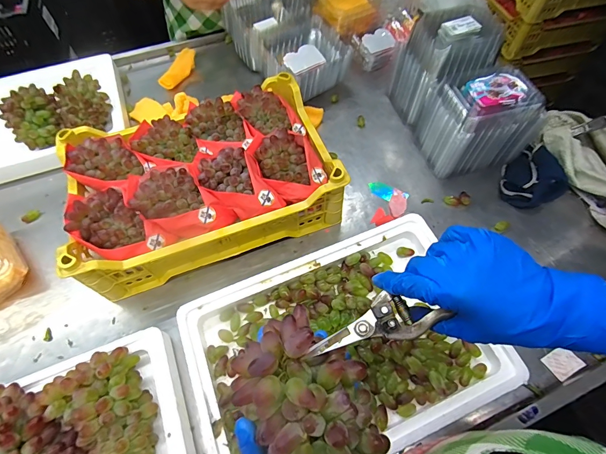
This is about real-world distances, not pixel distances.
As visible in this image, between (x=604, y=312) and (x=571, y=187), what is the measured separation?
578mm

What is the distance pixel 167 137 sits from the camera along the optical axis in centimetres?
58.2

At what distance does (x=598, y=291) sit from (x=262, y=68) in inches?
30.19

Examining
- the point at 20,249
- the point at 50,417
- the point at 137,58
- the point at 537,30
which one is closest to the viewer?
the point at 50,417

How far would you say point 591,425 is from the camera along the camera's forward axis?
75.4cm

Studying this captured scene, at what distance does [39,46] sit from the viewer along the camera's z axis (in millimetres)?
1181

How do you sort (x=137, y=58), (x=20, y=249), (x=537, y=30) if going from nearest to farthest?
(x=20, y=249)
(x=137, y=58)
(x=537, y=30)

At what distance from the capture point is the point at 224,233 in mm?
515

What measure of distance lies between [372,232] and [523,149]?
409 millimetres

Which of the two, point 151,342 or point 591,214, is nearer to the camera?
point 151,342

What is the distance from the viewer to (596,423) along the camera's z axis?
2.487 feet

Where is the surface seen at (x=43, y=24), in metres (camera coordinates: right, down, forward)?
(-0.929, -0.724, 1.168)

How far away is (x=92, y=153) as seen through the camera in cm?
56.8

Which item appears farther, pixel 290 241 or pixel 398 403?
pixel 290 241

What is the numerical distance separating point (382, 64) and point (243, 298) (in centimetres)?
67.7

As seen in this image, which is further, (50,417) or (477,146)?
(477,146)

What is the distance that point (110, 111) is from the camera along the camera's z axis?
74.6 cm

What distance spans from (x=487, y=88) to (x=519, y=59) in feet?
3.031

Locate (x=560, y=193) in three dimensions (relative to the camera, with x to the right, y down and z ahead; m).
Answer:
(0.516, -0.066, 0.657)

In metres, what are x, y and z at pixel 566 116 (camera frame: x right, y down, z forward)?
(0.561, -0.235, 0.698)

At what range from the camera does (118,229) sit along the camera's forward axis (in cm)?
50.3

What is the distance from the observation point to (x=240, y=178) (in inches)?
21.42

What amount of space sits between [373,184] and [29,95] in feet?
2.458
